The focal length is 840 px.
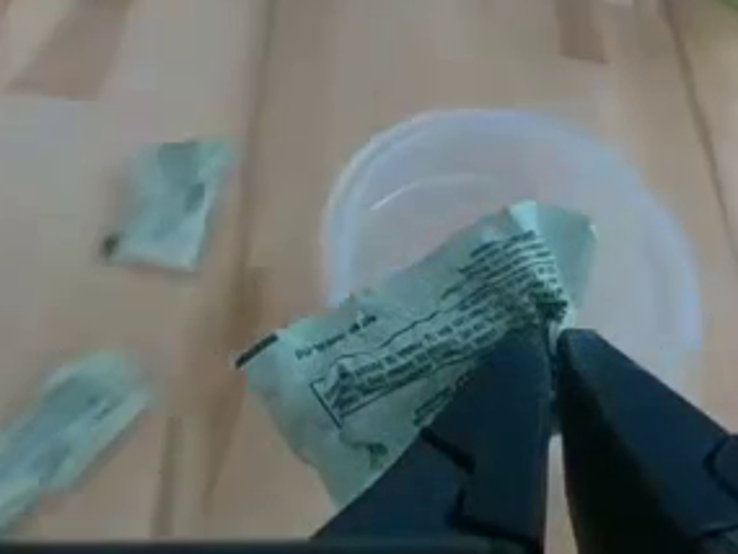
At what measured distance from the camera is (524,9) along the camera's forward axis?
412 millimetres

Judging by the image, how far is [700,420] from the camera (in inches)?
3.02

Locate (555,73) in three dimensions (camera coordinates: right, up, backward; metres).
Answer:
(0.089, 0.097, -0.391)

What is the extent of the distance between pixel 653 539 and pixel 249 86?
307 millimetres

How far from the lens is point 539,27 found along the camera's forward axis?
0.407 m

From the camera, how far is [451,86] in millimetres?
372

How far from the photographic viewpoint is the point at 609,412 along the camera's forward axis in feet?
0.261

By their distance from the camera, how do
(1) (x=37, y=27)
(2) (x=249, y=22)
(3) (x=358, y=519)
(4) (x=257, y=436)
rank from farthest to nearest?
(2) (x=249, y=22)
(1) (x=37, y=27)
(4) (x=257, y=436)
(3) (x=358, y=519)

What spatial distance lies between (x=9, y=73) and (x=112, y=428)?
0.149 meters

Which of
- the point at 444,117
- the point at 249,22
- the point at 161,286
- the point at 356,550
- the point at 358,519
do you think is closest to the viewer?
the point at 356,550

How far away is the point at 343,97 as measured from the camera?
355 millimetres

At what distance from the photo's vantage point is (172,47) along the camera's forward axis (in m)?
0.352

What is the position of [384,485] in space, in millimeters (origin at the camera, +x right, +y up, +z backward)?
(1, -16, -67)

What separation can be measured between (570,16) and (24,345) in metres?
0.294

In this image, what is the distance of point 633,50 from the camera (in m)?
0.413

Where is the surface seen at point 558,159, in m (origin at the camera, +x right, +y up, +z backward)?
(0.058, 0.036, -0.251)

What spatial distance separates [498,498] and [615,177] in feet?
0.645

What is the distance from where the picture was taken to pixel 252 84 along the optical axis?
35.0cm

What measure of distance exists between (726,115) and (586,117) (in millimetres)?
81

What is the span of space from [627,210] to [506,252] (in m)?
0.131

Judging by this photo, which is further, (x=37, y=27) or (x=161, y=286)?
(x=37, y=27)

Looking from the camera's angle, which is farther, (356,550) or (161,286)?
(161,286)

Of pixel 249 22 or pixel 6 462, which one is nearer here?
pixel 6 462
